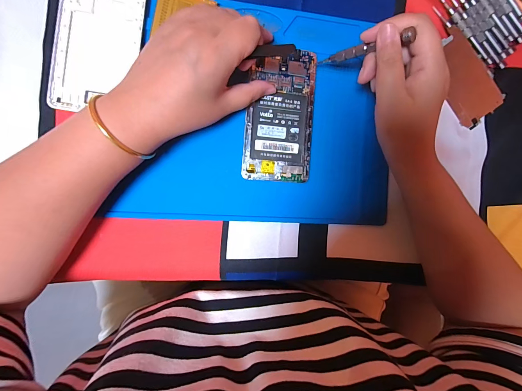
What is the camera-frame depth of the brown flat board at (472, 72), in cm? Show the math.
Opposite edges: (442, 40), (486, 114)
True span parallel to the image plane ≈ 10.2 cm
Span in the image = √((486 − 442)² + (114 − 40)²) = 86 px
Focal length ≈ 270 px
Distance from the camera = focal length × true span ÷ span in the image = 270 × 10.2 ÷ 86 = 32.0 cm
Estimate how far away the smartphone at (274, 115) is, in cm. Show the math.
Opposite edges: (295, 48), (287, 181)
True span parallel to the image plane ≈ 14.1 cm
Span in the image = √((295 − 287)² + (181 − 48)²) = 133 px
Distance from the camera = focal length × true span ÷ span in the image = 270 × 14.1 ÷ 133 = 28.6 cm
